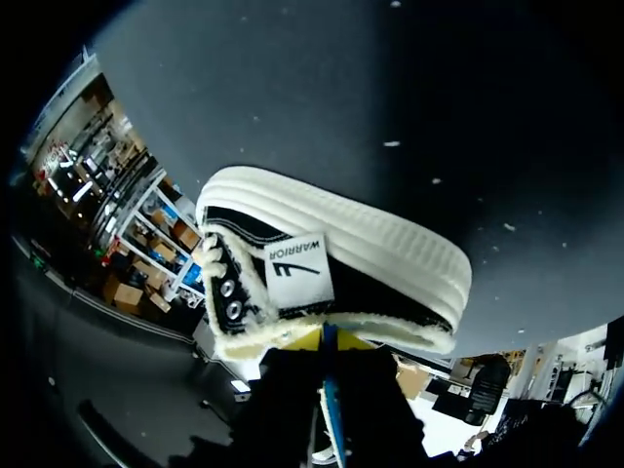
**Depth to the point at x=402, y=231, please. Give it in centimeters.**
Roughly 9.8 cm.

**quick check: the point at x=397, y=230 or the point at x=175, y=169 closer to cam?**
Pretty sure it's the point at x=397, y=230.

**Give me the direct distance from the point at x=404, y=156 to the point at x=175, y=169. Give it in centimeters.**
It comes to 36.5 cm.

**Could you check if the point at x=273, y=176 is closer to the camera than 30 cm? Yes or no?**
Yes

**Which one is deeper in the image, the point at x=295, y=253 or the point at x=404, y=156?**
It would be the point at x=295, y=253.

